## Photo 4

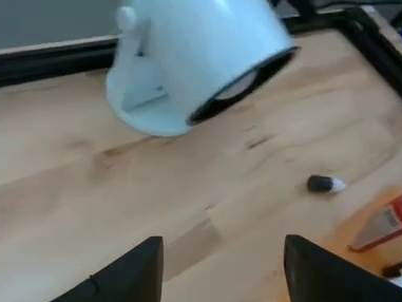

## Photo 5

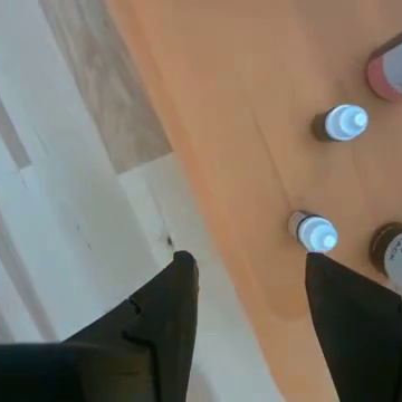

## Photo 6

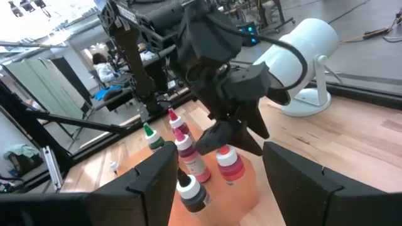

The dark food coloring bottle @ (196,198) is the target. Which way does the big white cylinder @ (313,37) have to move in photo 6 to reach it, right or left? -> left
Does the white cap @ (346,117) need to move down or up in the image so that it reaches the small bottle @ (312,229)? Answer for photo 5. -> down
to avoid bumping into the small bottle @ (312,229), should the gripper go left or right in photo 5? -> left
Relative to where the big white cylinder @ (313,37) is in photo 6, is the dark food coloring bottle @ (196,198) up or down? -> down
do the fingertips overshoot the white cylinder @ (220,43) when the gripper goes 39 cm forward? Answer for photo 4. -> yes
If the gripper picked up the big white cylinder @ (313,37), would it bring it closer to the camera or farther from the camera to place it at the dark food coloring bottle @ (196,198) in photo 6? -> closer
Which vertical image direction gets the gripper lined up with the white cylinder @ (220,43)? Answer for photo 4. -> up
